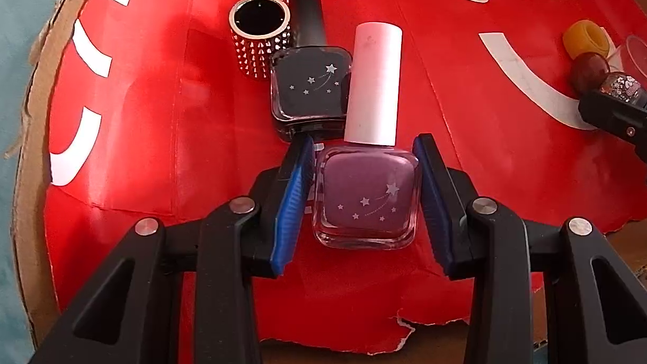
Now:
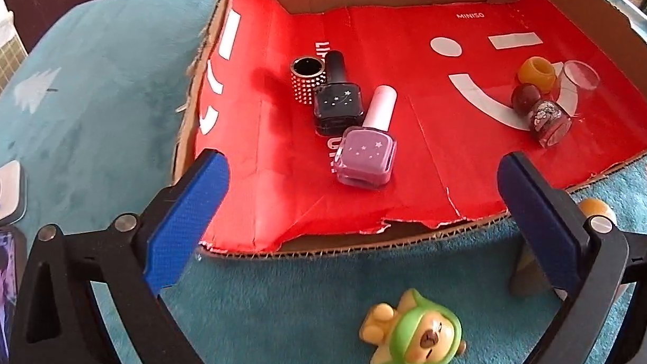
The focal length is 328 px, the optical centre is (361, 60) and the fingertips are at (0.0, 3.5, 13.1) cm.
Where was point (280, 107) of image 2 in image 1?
[212, 86]
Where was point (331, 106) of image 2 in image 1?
[303, 95]
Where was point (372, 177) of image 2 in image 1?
[381, 244]
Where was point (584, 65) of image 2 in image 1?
[642, 44]
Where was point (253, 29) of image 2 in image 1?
out of view
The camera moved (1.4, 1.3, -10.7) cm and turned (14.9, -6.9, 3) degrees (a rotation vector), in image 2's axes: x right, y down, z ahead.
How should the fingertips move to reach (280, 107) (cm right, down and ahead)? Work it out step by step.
Same point in image 1: (212, 86)
Lens distortion: small
Without the rotation = (212, 86) rotated by (-14.9, 6.9, -3) degrees = (254, 179)
Parallax in y = 179 - 107 = 72 px
Pixels from centre = 179 - 60 = 119 px
Depth = (focal length * move down - pixels from centre * move ahead) / parallax = (328 * 1.3 - 119 * (-10.7)) / 72 = (426.4 - (-1273.3)) / 72 = 1699.7 / 72 = 23.6 cm
Right of the camera ~ -6.0 cm
Down from the camera ~ 3.5 cm
Offset = (right, down, depth) - fingertips = (-6.0, 3.5, 23.6) - (0.0, 3.5, 13.1) = (-6.0, 0.0, 10.5) cm
Between the fingers? no
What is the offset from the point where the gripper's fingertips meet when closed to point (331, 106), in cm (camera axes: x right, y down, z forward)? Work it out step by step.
Same point in image 1: (303, 95)
Lens distortion: small
Without the rotation = (303, 95) rotated by (-14.9, 6.9, -3) degrees = (345, 187)
Parallax in y = 187 - 106 = 81 px
Pixels from centre = 187 - 60 = 127 px
Depth = (focal length * move down - pixels from centre * move ahead) / parallax = (328 * 1.3 - 127 * (-10.7)) / 81 = (426.4 - (-1358.9)) / 81 = 1785.3 / 81 = 22.0 cm
Right of the camera = (x - centre x) * depth / focal length = (331 - 361) * 22.0 / 328 = -2.0 cm
Down from the camera = (y - centre y) * depth / focal length = (106 - 60) * 22.0 / 328 = 3.1 cm
Offset = (right, down, depth) - fingertips = (-2.0, 3.1, 22.0) - (0.0, 3.5, 13.1) = (-2.0, -0.4, 8.9) cm
Between the fingers? no
